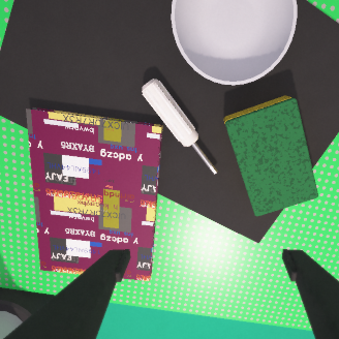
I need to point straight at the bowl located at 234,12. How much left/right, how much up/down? Right: 2.6 centimeters / up: 12.9 centimeters.
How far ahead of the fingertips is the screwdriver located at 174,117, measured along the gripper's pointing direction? About 17.9 centimeters.
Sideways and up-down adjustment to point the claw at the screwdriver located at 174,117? Left: 3.3 centimeters / up: 3.6 centimeters.
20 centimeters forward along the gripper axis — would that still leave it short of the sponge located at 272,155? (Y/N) N.
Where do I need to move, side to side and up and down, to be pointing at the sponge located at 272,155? Right: 6.5 centimeters / up: 0.0 centimeters.
